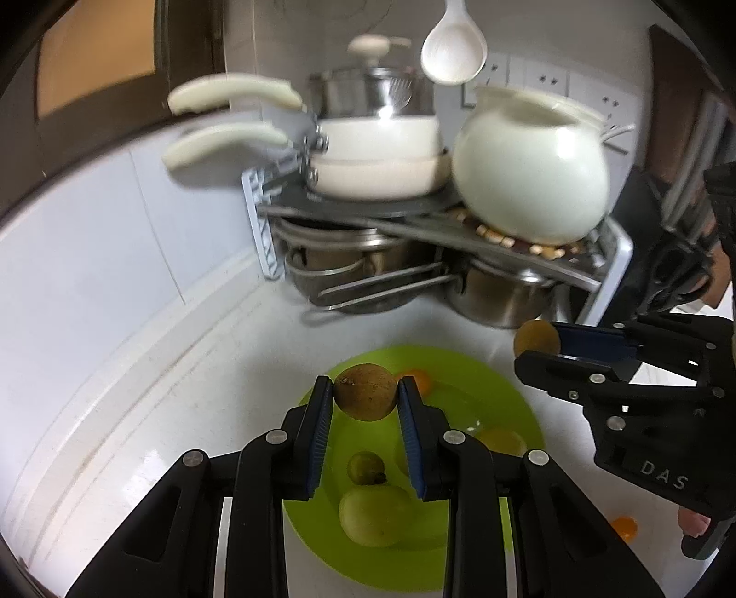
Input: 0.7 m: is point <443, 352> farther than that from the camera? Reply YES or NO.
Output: NO
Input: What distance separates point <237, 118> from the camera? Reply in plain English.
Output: Maybe 0.264 m.
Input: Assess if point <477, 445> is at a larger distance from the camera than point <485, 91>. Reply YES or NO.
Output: NO
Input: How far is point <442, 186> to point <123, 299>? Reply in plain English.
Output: Somewhere around 0.364 m.
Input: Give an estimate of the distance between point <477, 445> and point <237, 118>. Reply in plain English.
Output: Just about 0.389 m.
